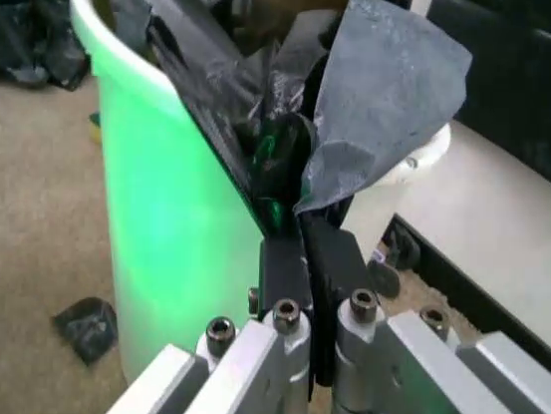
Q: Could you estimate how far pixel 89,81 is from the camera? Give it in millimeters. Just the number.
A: 665
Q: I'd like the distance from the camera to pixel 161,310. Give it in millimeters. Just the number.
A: 214
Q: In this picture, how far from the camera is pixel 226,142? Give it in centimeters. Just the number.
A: 12.0
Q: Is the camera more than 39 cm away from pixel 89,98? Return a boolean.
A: true
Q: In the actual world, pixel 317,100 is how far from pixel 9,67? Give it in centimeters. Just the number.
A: 69.9
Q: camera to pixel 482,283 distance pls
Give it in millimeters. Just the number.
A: 532
